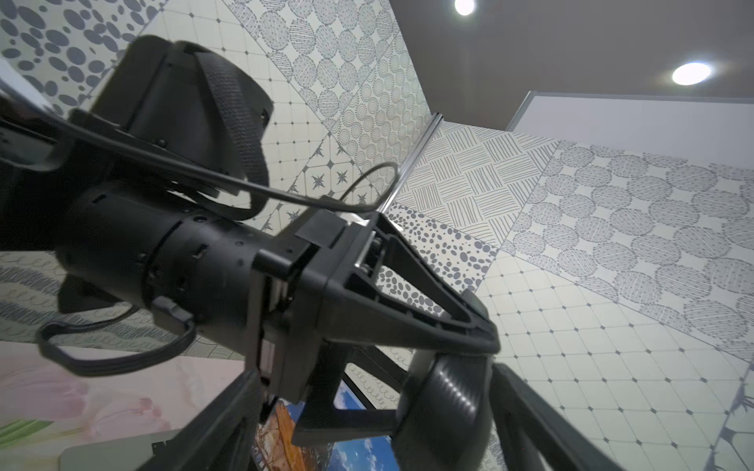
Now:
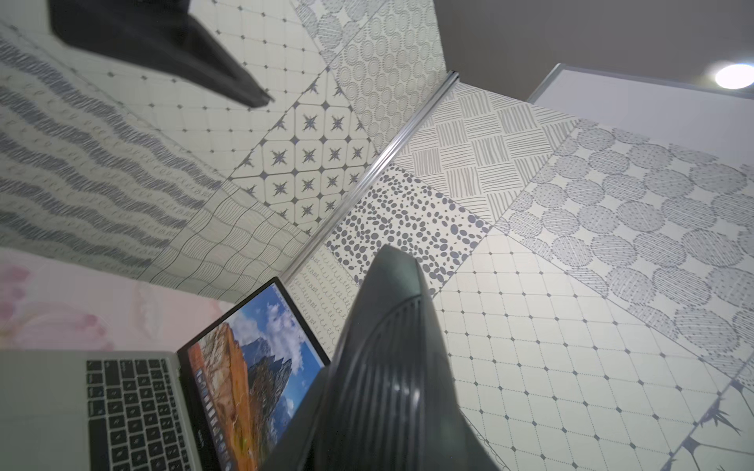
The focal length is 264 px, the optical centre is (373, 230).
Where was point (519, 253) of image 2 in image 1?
[529, 271]
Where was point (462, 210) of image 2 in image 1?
[468, 237]
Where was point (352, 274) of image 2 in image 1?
hidden
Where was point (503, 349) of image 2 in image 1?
[531, 367]
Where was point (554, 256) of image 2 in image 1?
[561, 269]
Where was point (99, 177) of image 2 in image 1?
hidden
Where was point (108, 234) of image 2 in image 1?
[148, 316]
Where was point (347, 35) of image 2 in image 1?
[343, 103]
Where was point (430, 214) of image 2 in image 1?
[439, 246]
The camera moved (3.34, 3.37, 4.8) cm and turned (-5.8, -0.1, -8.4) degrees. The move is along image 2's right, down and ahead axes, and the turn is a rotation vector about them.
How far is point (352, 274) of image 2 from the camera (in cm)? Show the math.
Match in image 1: hidden, so can't triangulate
Depth ≈ 77.0 cm
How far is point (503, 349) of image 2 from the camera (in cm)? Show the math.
Match in image 1: (531, 367)
Lens distortion: small, but non-square pixels can throw off triangulation
Depth ≈ 53.7 cm
